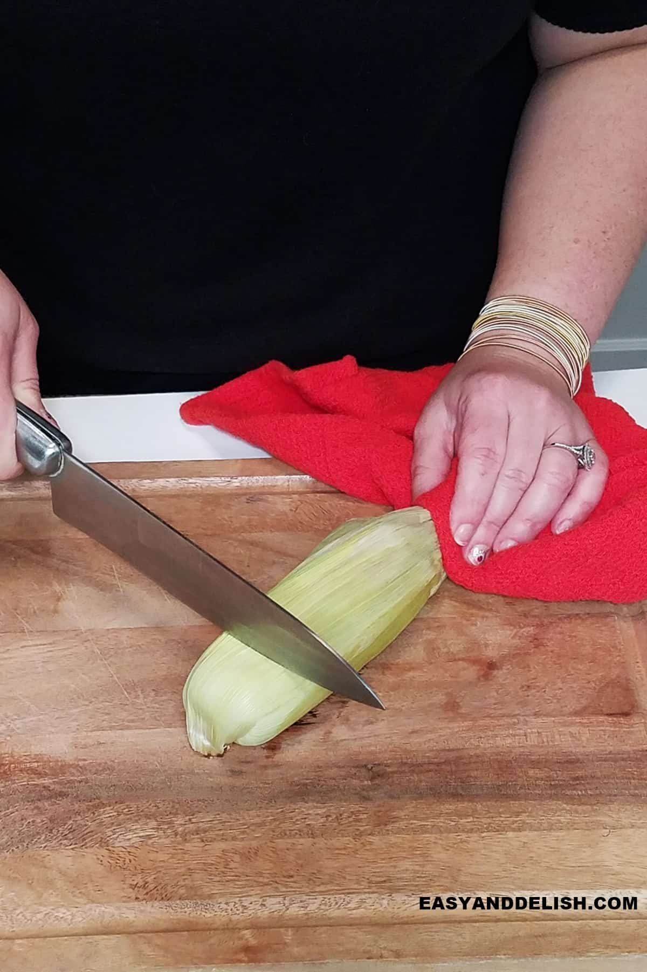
The corn husk @ (x=334, y=609) appears at a camera distance of 81.4 cm.
Measured from the camera, the chef's knife @ (x=180, y=563) is 79.7 cm away.
The distance between the lens and the bracelet @ (x=534, y=333) is 87.1 cm.
The estimated depth of pixel (x=540, y=419) from the camera is 83.8 cm.
